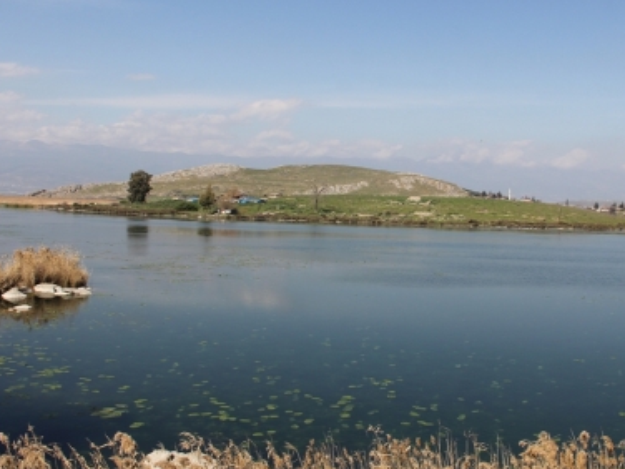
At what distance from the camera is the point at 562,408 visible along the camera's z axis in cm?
1608

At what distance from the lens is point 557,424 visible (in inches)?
585

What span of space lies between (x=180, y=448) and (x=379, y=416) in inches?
166

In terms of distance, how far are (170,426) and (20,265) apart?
20.1 metres

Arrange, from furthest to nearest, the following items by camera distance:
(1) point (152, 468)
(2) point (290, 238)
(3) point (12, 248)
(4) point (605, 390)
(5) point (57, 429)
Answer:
1. (2) point (290, 238)
2. (3) point (12, 248)
3. (4) point (605, 390)
4. (5) point (57, 429)
5. (1) point (152, 468)

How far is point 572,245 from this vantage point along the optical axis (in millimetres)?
76070

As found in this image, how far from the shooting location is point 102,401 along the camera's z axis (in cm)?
1607

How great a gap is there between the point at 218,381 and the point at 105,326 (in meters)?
8.22

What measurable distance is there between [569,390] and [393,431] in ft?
18.7

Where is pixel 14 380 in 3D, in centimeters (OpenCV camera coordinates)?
(-684, 334, 1779)

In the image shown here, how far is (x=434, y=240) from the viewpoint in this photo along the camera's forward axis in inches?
3051

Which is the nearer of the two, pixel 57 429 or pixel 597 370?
pixel 57 429

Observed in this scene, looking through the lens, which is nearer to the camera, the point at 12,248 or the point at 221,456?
the point at 221,456

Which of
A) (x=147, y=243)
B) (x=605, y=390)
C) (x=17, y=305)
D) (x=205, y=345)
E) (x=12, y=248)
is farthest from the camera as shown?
(x=147, y=243)

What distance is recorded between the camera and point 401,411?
51.0 feet

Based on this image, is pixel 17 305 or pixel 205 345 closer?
pixel 205 345

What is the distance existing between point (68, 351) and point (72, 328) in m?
3.57

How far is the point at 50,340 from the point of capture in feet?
73.4

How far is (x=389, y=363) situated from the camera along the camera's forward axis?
19.9m

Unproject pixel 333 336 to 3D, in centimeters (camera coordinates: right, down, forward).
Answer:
(67, 320, 2354)

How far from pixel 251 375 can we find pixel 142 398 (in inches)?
118

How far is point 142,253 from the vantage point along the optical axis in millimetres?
51920

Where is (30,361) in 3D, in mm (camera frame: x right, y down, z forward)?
(-7120, 3223, 19595)
